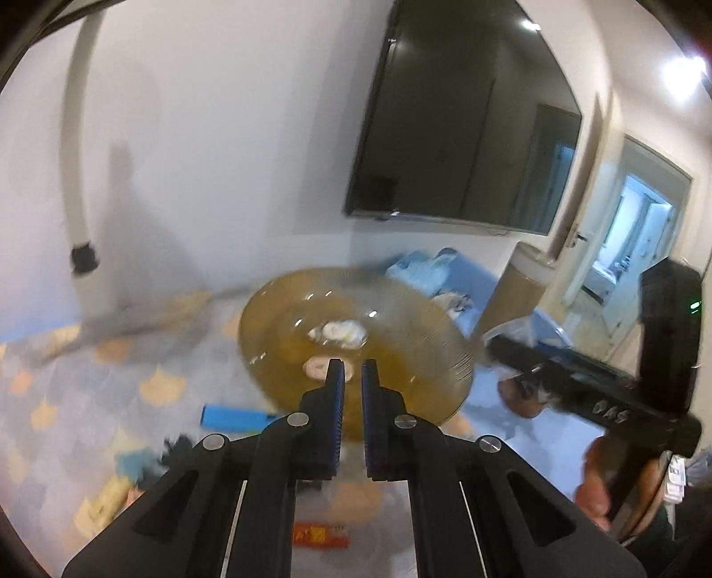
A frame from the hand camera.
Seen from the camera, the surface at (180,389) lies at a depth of 0.246m.
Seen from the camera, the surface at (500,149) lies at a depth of 0.430m.
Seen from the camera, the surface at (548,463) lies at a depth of 0.257m.
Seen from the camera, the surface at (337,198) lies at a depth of 0.437m.
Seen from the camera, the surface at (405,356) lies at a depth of 0.379m.
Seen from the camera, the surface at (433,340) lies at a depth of 0.374m.
